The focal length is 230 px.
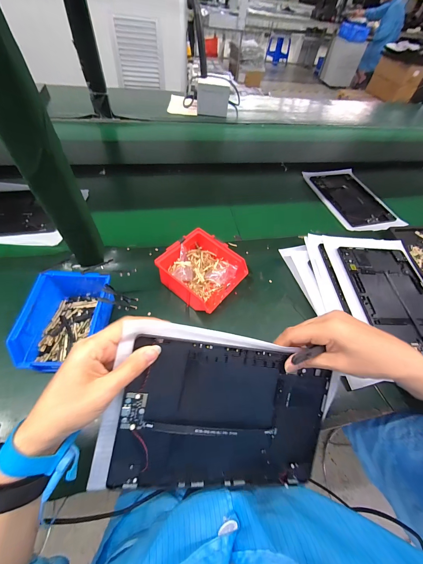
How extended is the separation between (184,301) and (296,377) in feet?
0.777

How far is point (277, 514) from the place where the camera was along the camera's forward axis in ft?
0.774

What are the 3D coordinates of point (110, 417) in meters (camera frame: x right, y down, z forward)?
(-0.100, 0.134, 0.223)

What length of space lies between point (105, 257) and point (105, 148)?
70.4 cm

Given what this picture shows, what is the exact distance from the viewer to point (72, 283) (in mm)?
412

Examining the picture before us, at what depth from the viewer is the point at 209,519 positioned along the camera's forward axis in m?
0.224

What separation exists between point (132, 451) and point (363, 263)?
519 millimetres

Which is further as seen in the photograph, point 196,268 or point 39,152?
point 196,268

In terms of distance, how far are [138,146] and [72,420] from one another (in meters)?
1.078

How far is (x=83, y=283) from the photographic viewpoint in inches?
16.38

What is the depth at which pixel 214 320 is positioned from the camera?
416mm

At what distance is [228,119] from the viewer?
39.91 inches

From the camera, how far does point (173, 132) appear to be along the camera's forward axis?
98.5 cm

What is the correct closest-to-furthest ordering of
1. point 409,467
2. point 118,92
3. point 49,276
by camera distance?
point 49,276
point 409,467
point 118,92

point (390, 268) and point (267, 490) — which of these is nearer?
point (267, 490)

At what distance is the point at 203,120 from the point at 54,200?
0.858 m

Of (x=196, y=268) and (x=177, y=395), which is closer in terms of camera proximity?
(x=177, y=395)

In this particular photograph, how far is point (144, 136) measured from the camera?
3.106 ft

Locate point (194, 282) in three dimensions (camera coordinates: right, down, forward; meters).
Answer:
(-0.034, 0.001, 0.441)

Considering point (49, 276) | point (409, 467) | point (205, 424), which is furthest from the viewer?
point (409, 467)

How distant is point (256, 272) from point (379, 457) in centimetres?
55.0

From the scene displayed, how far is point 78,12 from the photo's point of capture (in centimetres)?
61.6

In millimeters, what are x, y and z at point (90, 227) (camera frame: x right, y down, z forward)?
(-211, -95, 394)
